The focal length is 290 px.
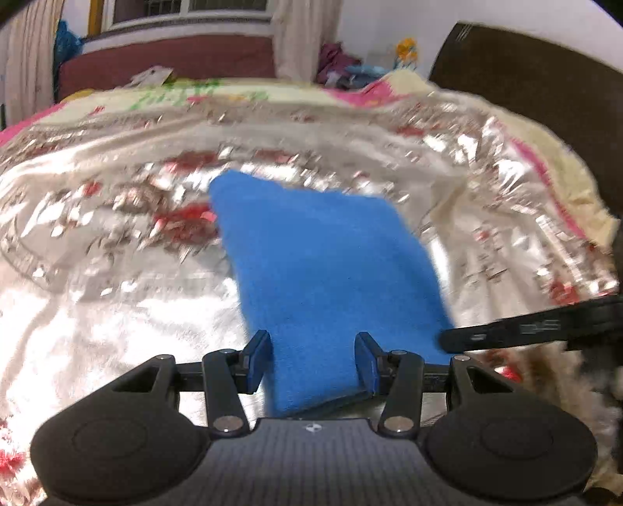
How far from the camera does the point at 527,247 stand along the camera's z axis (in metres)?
0.38

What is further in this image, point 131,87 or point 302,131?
point 131,87

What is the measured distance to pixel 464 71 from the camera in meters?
0.95

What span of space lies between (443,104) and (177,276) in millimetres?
886

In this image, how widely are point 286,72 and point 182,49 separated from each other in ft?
2.43

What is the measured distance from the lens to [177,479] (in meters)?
0.04

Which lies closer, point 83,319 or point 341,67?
point 83,319

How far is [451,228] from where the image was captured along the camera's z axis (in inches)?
14.45

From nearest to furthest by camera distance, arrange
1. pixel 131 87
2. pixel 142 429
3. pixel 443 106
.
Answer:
pixel 142 429
pixel 443 106
pixel 131 87

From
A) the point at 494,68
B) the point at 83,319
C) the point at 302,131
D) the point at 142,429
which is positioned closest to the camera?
the point at 142,429

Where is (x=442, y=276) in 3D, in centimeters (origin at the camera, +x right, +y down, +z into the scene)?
(13.4, 0.7, 28.1)

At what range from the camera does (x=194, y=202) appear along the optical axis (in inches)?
12.47

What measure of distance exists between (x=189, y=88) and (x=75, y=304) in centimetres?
101.2

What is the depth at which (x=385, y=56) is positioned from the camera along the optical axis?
1526 mm

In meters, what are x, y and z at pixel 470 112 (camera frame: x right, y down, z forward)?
(0.448, -0.451, 0.649)

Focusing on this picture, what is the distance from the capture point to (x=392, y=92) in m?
1.00

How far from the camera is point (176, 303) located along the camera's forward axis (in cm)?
21.3

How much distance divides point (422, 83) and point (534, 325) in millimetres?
1199

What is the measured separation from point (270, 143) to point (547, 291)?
0.53m

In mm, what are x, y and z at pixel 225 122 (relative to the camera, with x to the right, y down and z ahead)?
(-197, -334, 573)

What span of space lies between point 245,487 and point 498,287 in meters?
0.34

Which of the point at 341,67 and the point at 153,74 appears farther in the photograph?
the point at 341,67

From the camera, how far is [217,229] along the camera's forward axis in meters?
0.29
